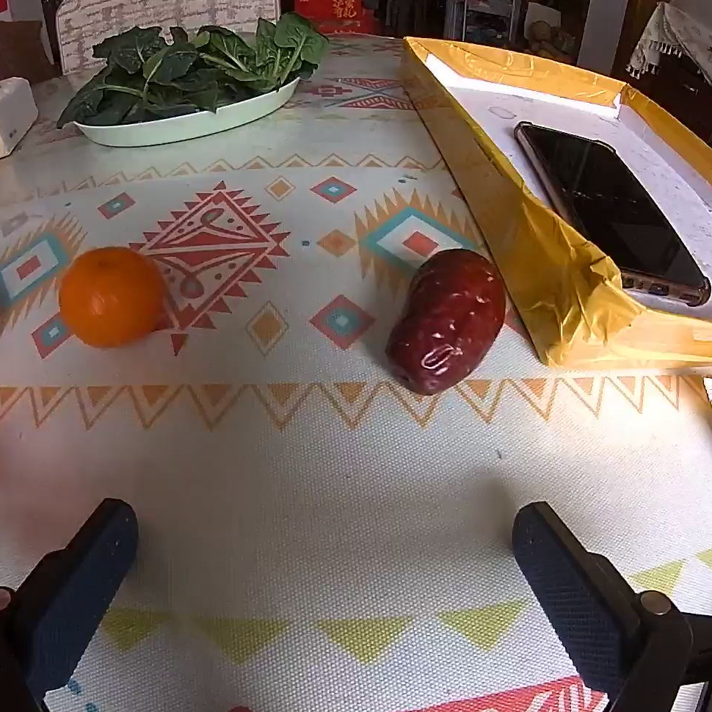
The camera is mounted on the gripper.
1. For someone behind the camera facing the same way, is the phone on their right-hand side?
Yes
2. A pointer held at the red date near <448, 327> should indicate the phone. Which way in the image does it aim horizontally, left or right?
Right
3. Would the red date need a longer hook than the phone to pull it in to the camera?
No
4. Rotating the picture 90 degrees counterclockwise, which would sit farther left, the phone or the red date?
The phone
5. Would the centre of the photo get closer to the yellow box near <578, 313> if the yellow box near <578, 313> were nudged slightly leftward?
Yes
